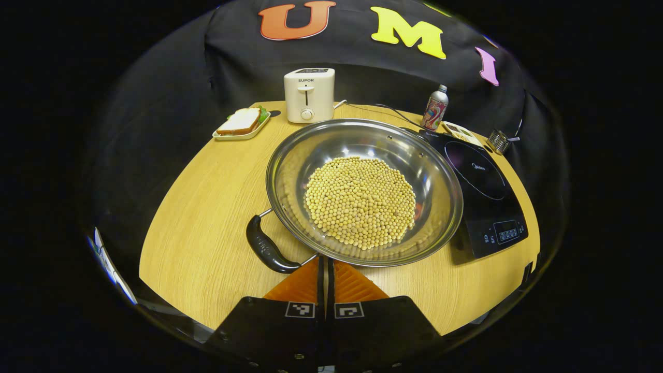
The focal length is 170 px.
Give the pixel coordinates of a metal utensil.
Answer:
(498, 141)

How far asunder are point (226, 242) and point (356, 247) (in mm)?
173

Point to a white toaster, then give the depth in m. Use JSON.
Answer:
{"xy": [309, 95], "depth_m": 0.316}

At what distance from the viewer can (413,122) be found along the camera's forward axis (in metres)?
0.466

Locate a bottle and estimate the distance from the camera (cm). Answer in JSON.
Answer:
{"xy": [435, 108], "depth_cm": 36.5}

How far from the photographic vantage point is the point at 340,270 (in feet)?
0.381

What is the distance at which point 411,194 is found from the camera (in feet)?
0.761

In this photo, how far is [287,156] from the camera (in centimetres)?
20.4

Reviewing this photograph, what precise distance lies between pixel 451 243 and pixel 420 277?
8.6cm

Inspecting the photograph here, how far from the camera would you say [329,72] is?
1.023 ft

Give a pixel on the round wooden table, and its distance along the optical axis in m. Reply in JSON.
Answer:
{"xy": [207, 207], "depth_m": 0.216}

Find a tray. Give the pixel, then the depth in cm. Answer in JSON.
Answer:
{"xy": [239, 137], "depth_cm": 33.1}

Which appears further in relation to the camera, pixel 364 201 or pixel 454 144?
pixel 454 144

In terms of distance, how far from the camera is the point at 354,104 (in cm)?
53.4

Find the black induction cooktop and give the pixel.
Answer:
(481,191)

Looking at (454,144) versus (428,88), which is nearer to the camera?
(454,144)

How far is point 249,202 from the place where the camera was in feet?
0.762

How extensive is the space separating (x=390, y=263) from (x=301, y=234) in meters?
0.082

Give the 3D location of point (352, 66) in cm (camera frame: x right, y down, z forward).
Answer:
(8.6, -52.4, 45.3)

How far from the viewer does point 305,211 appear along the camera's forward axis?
203 millimetres

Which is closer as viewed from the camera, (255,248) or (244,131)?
(255,248)

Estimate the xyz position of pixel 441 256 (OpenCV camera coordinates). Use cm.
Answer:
(16.3, 11.1, 18.3)

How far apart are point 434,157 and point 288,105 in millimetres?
342
